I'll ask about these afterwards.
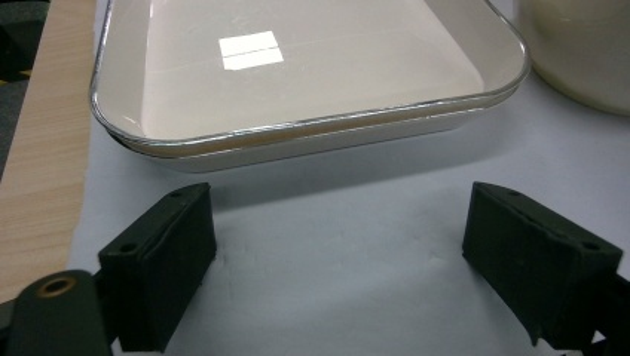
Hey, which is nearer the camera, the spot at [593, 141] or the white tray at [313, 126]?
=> The white tray at [313, 126] is in front.
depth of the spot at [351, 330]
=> 88 mm.
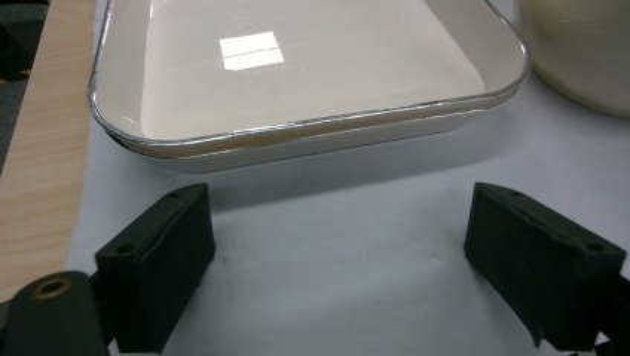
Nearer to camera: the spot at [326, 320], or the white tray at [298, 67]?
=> That's the spot at [326, 320].
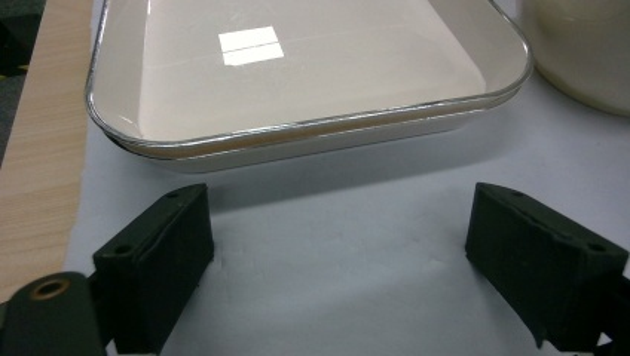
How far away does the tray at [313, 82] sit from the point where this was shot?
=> It's about 137 mm away.
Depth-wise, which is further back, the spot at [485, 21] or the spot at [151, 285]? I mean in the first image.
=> I'd go with the spot at [485, 21].
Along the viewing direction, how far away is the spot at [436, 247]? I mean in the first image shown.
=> The depth is 101 mm.
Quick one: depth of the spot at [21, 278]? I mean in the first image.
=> The depth is 111 mm.
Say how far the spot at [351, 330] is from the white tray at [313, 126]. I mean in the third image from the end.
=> I'd say 58 mm.
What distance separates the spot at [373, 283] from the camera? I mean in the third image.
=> 97 mm from the camera.
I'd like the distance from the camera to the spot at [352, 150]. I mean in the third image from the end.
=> I'd say 121 mm.
